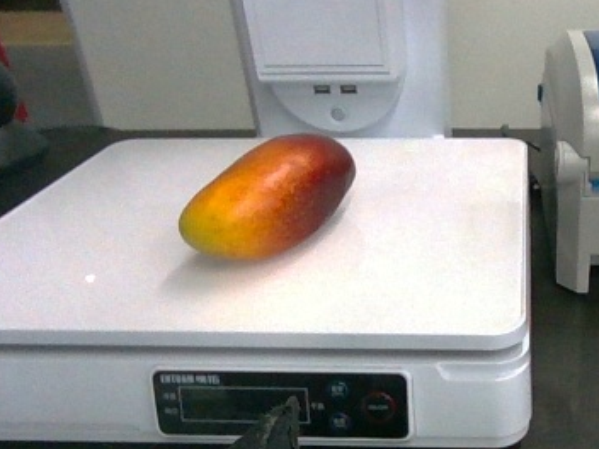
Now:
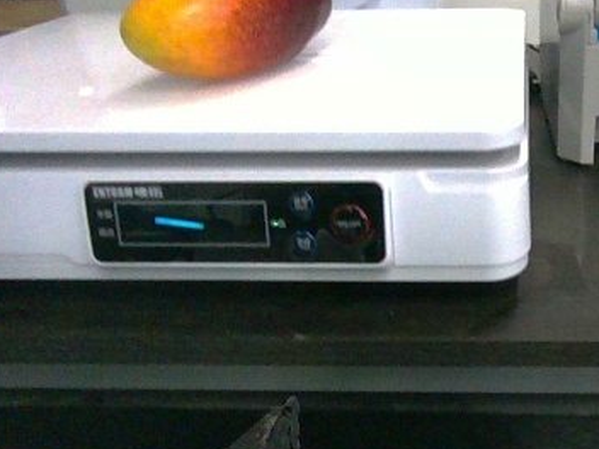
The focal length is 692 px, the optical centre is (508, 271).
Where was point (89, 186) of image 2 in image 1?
[157, 373]
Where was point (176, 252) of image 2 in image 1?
[231, 427]
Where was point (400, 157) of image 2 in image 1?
[421, 353]
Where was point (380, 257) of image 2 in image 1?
[404, 433]
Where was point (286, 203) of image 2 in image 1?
[325, 389]
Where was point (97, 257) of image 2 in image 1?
[163, 430]
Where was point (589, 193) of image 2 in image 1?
[584, 326]
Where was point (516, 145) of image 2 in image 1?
[519, 343]
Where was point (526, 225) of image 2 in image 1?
[527, 402]
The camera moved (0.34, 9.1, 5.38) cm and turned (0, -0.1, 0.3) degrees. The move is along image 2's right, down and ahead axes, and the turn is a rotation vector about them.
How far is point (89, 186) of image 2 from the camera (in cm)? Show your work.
In image 1: (157, 373)
Lens distortion: small
Without the rotation = (157, 373) rotated by (0, 0.1, -0.3) degrees = (159, 375)
Disparity in y = 375 - 186 = 189 px
Pixels from centre = 375 - 271 = 104 px
Depth = (focal length * move down - pixels from centre * move ahead) / disparity = (692 * 9.1 - 104 * 5.38) / 189 = (6297.2 - 559.52) / 189 = 5737.68 / 189 = 30.4 cm
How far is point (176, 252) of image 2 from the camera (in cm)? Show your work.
In image 1: (231, 427)
Lens distortion: small
Without the rotation = (231, 427) rotated by (0, 0.1, -0.3) degrees = (233, 428)
Disparity in y = 428 - 252 = 176 px
Pixels from centre = 428 - 271 = 157 px
Depth = (focal length * move down - pixels from centre * move ahead) / disparity = (692 * 9.1 - 157 * 5.38) / 176 = (6297.2 - 844.66) / 176 = 5452.54 / 176 = 31.0 cm
